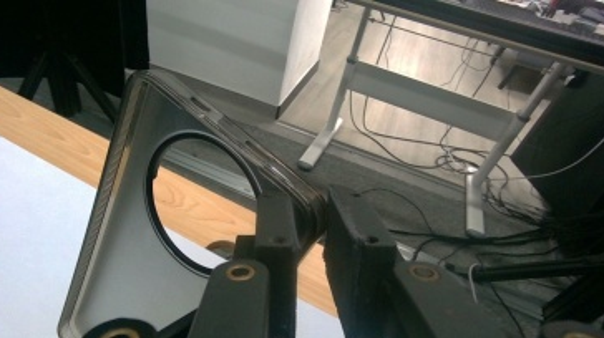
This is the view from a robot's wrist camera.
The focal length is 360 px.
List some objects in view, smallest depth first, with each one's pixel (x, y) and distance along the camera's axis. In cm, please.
1. black tripod: [57, 62]; 145.9 cm
2. white desk frame: [501, 126]; 151.6 cm
3. white cabinet: [261, 50]; 168.3 cm

